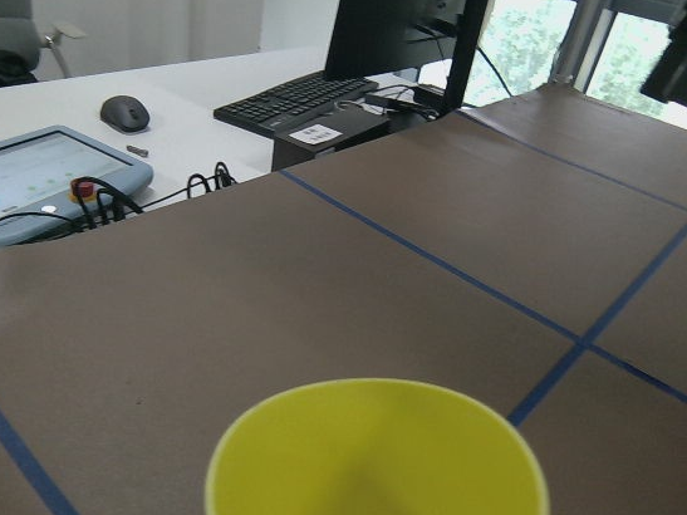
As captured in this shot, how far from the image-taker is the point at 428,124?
919 mm

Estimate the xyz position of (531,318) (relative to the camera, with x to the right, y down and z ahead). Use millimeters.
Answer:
(172, 56, 538)

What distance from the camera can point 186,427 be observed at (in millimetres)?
378

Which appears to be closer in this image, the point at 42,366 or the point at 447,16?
the point at 42,366

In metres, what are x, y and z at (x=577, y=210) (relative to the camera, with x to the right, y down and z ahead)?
(0.293, -0.059, 0.741)

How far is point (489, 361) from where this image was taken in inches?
18.88

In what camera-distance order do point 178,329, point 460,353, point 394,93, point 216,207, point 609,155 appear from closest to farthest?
point 178,329 → point 460,353 → point 216,207 → point 609,155 → point 394,93

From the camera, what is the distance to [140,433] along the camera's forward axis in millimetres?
369

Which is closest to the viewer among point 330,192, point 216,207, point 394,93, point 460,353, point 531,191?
point 460,353

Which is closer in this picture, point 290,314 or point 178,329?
point 178,329

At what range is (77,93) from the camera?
1.064 metres

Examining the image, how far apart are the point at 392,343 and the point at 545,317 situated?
16.0 centimetres

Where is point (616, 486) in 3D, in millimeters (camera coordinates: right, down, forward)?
(183, 154, 394)

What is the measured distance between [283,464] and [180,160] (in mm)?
807

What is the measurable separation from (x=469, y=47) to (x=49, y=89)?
2.486ft

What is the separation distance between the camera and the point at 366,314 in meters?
0.506

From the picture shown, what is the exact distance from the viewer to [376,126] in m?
0.982

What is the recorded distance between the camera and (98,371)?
40.6cm

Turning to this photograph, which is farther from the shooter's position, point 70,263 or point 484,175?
point 484,175

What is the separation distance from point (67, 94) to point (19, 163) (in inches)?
13.38

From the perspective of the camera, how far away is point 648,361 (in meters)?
0.512

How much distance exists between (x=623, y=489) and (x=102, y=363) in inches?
14.57

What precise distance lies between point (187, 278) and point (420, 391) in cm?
38.2
